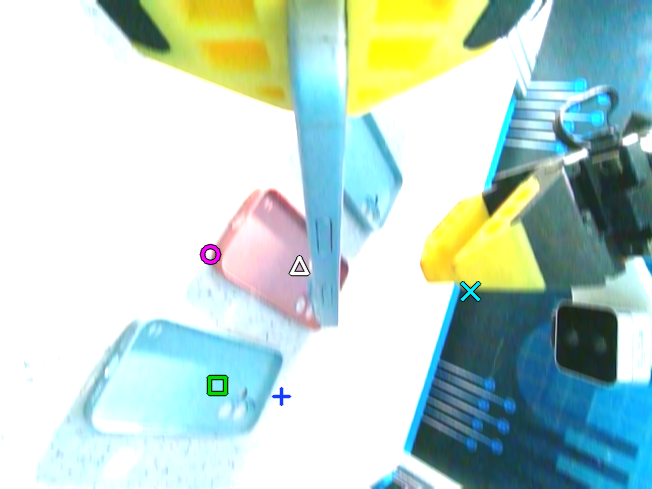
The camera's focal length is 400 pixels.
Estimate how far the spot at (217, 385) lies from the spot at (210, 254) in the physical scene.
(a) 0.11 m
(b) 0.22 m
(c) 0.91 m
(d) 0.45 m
a
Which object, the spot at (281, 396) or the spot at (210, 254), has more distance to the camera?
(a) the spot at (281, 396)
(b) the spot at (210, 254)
a
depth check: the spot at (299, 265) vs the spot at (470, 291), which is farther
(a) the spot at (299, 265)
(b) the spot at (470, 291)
b
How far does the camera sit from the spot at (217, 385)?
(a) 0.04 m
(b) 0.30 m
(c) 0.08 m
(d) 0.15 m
b
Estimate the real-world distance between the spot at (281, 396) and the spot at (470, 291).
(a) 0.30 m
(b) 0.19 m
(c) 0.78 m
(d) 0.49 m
d
